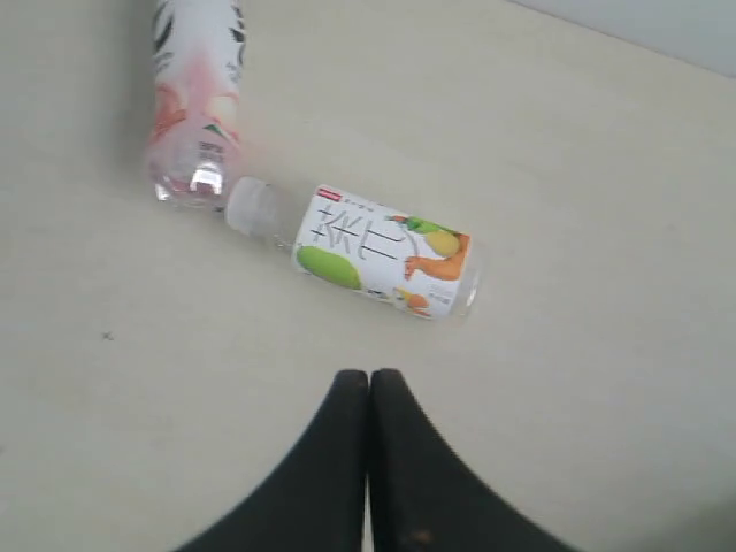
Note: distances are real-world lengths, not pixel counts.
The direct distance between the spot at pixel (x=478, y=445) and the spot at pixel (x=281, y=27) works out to 366 mm.
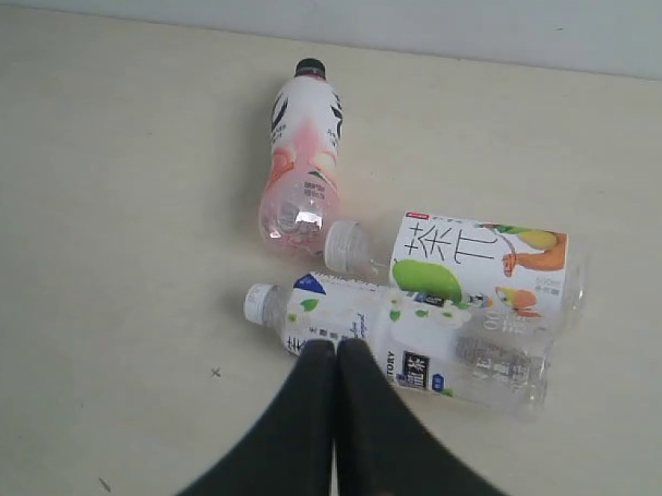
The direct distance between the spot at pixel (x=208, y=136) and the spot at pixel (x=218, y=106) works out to 45 mm.
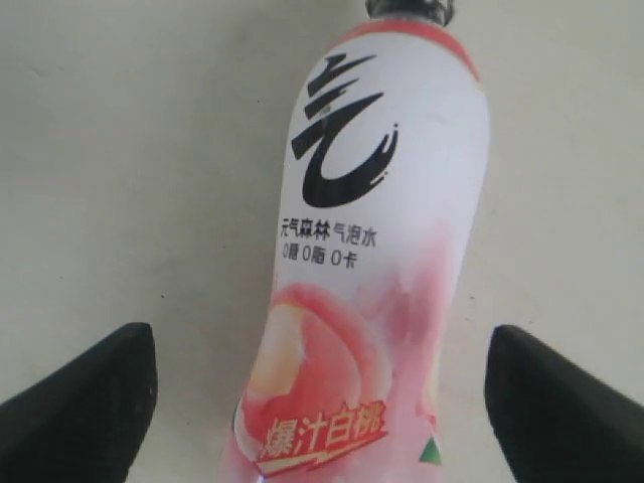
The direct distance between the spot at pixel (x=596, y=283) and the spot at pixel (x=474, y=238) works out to 50 mm.
